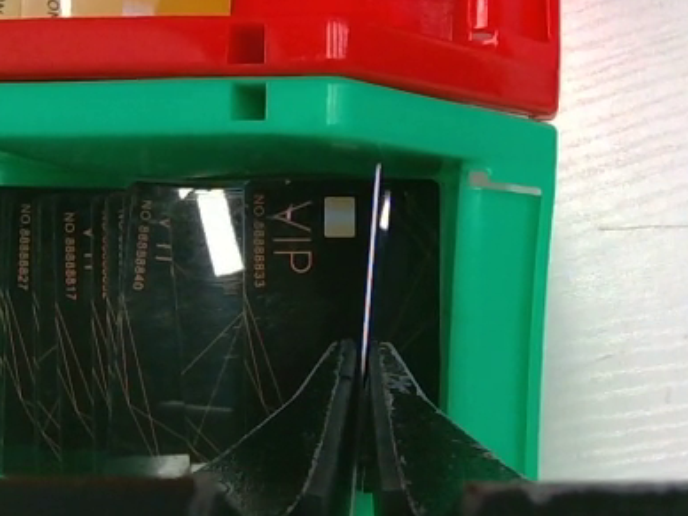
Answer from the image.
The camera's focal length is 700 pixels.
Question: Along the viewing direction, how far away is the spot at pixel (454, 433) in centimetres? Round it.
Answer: 9

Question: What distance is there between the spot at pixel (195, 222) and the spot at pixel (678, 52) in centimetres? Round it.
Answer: 13

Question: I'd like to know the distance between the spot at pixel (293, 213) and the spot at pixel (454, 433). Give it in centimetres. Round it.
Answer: 10

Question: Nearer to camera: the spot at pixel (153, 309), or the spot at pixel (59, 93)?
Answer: spot at pixel (59, 93)

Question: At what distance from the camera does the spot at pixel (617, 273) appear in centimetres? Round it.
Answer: 18

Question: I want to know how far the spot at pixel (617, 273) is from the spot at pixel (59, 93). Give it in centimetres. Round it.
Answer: 14

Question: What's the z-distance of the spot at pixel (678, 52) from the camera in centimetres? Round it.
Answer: 18

